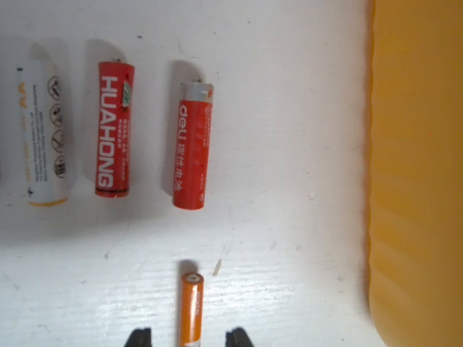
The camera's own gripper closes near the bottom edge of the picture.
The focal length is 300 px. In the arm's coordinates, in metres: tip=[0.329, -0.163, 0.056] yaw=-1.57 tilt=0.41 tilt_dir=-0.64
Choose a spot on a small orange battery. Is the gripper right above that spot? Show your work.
Small orange battery: at (193, 281)
Spot straight below the gripper: (167, 275)
Offset right in the picture ≈ 0.010 m
Offset up in the picture ≈ 0.000 m
Picture right, in the arm's axes = (cos(yaw), sin(yaw)) = (cos(-1.57), sin(-1.57)) = (0.001, -1.000)
Picture up, in the arm's axes = (-sin(yaw), cos(yaw)) = (1.000, 0.001)
Move = offset right * picture right + offset up * picture up = 0.010 * (0.001, -1.000) + 0.000 * (1.000, 0.001) = (0.000, -0.010) m
Target = tip + move = (0.329, -0.163) + (0.000, -0.010) = (0.329, -0.173) m
Length of the move = sqrt(0.000^2 + (-0.010)^2) = 0.010 m
Lined up (within 0.02 m)? 0.010 < 0.02, so yes
